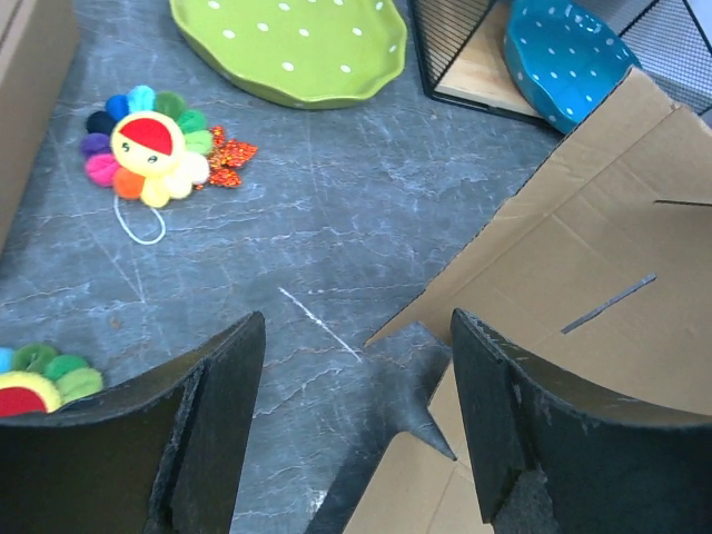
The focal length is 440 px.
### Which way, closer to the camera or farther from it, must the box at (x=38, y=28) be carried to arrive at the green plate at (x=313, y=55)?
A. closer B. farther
B.

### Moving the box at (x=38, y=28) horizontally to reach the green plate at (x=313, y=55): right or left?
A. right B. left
A.

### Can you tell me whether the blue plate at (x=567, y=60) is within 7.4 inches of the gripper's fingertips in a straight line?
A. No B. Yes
A.

